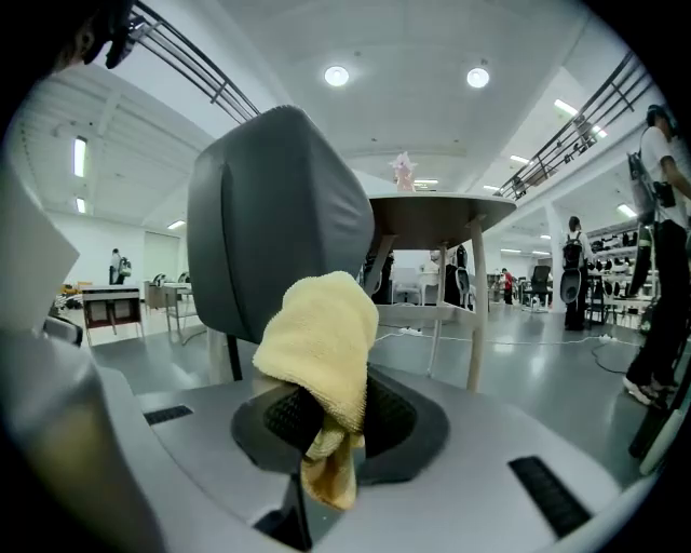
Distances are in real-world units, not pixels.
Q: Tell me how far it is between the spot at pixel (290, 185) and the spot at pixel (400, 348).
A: My estimate is 146.4 centimeters.
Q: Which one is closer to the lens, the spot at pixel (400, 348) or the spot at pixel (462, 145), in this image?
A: The spot at pixel (400, 348) is closer.
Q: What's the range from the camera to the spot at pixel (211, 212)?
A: About 21.7 centimeters.
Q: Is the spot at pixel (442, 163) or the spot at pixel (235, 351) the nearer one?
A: It's the spot at pixel (235, 351).
